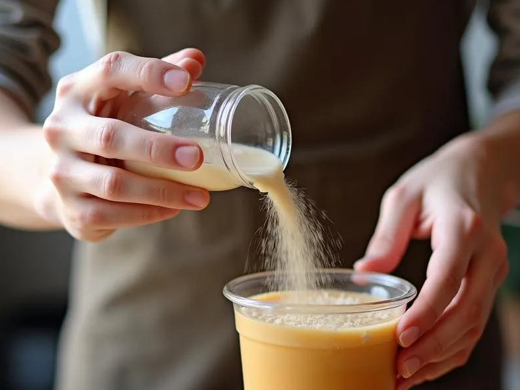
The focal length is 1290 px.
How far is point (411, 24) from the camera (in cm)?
88.7
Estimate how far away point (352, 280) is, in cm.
69.1
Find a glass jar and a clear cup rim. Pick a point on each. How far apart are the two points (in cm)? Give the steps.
Glass jar: at (219, 133), depth ≈ 59.9 cm
Clear cup rim: at (318, 308), depth ≈ 60.6 cm
Difference in the image plane ≈ 9.3 cm
Depth difference = 60.6 − 59.9 = 0.7 cm
Straight-line distance = √(difference in the image plane² + depth difference²) = √(9.3² + 0.7²) = 9.3 cm
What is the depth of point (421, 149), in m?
0.911
